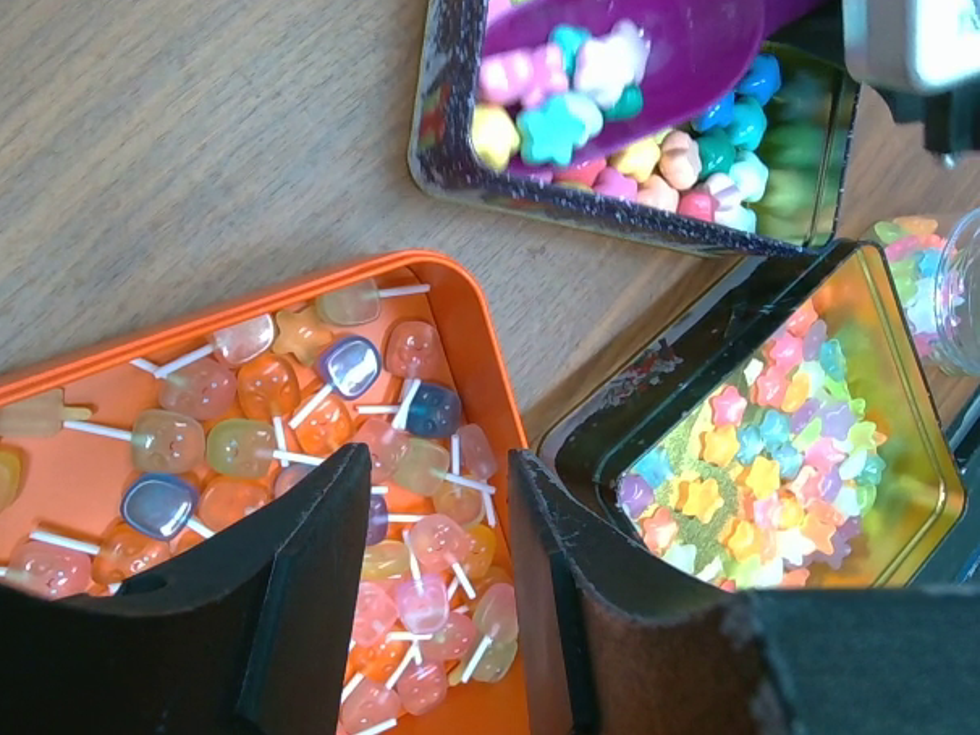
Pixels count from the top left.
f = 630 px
Input: In this picture, the scoop at [705, 15] is left of the gripper or right?
Output: The scoop at [705, 15] is positioned to the gripper's right.
Input: Is the orange tray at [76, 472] inside 20 centimetres of the manipulator's finger tips?
Output: Yep
Input: Please estimate how far the scoop at [705, 15] lies ahead of the gripper tips along its pointing axis. [centimeters]
Output: Depth-wise, along the approach, the scoop at [705, 15] lies in front of the fingers by 16.3 centimetres.
